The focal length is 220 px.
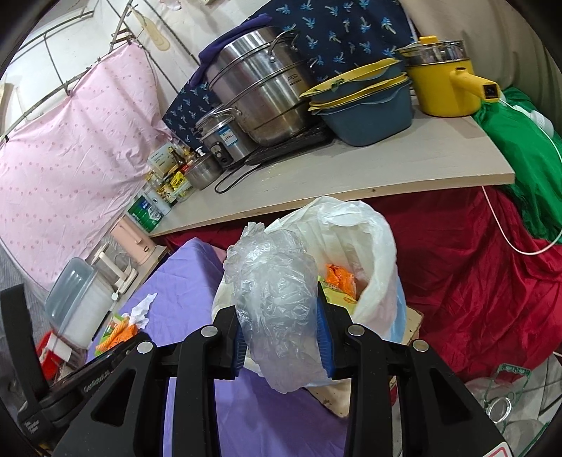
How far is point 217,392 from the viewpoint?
21.3cm

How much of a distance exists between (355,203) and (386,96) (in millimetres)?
211

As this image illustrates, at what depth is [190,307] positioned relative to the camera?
379 millimetres

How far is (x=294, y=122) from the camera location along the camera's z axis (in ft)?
1.678

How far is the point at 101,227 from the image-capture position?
0.881 meters

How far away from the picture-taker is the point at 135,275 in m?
0.827

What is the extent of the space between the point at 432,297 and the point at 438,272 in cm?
11.9

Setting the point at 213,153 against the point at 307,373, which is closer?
the point at 307,373

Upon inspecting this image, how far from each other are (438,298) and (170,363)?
0.688 metres

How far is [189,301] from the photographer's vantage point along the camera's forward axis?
397mm

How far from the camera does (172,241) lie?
0.927m

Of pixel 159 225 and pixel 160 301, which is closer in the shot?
pixel 160 301

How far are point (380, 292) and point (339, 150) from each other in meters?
0.352

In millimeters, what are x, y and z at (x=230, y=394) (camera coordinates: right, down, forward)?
(-62, 189, 205)

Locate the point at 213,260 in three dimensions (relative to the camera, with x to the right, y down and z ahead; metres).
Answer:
(-0.195, 0.066, 0.585)

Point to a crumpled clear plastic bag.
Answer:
(277, 299)

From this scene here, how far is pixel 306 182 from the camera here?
1.314 feet

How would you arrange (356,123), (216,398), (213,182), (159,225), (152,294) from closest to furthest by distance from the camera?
(216,398), (356,123), (152,294), (213,182), (159,225)
